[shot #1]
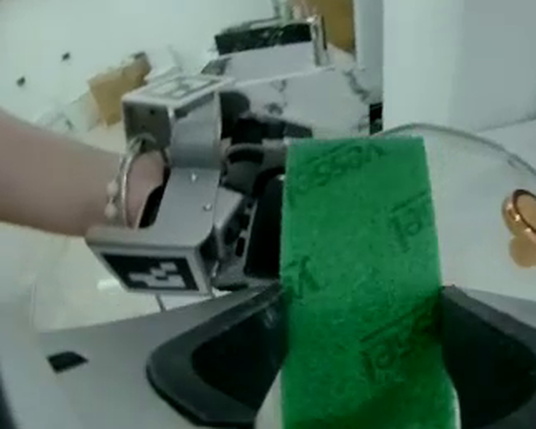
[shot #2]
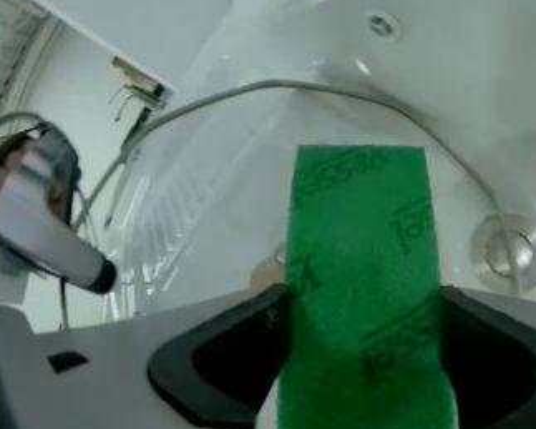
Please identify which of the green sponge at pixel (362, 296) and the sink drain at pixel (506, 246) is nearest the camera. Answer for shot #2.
the green sponge
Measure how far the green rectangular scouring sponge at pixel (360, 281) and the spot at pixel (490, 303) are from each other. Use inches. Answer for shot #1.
1.8 in
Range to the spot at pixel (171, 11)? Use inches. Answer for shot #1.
106.5 in
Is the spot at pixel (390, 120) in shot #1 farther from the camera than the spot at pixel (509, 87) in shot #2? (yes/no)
yes
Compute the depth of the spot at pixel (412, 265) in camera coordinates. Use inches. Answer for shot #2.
3.7 in
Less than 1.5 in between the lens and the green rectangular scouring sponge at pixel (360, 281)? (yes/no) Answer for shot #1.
no
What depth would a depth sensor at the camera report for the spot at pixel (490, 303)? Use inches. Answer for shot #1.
2.2 in
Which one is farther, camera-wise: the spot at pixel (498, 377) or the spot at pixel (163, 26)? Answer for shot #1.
the spot at pixel (163, 26)
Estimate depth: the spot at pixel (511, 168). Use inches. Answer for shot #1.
7.6 in
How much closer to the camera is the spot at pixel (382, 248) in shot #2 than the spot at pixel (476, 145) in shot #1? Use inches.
4.6 in
